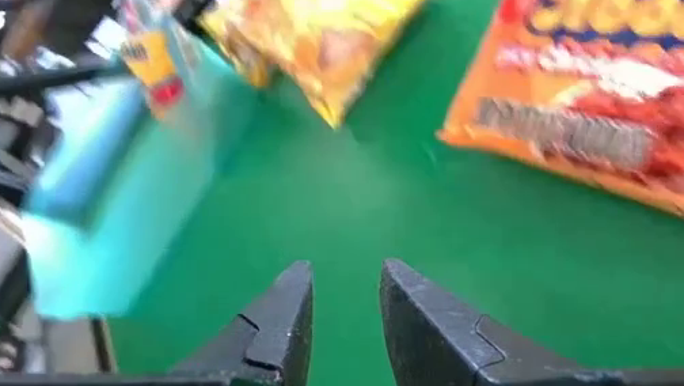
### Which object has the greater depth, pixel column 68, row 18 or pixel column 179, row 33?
pixel column 179, row 33

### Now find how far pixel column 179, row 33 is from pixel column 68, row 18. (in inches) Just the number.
5.8

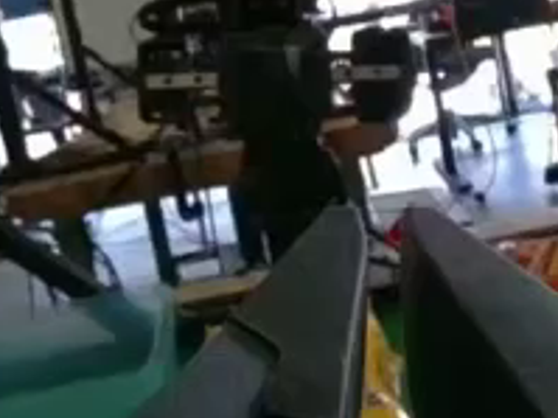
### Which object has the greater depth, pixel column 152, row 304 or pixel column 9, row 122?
pixel column 9, row 122

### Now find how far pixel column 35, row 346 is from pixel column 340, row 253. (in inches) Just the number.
22.9

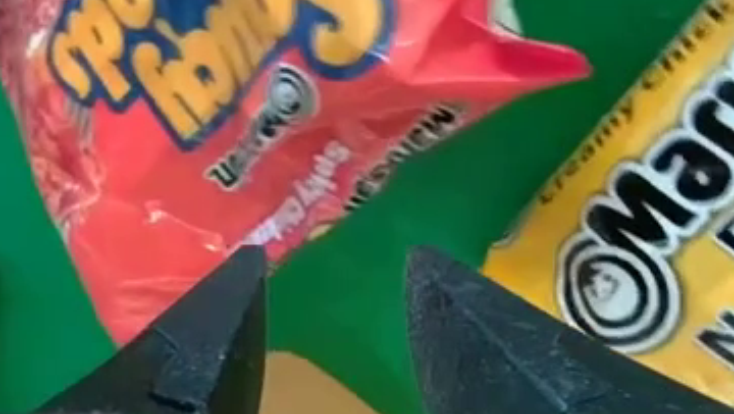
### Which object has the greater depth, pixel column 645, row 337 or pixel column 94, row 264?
pixel column 94, row 264

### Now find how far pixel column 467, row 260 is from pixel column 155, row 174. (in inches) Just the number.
3.2

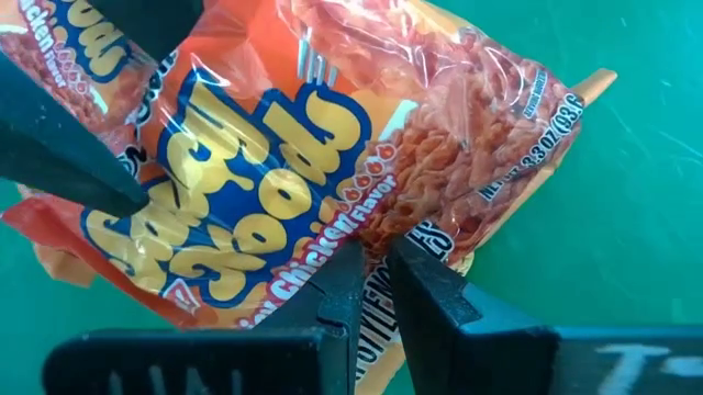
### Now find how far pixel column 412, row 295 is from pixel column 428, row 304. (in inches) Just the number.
0.4

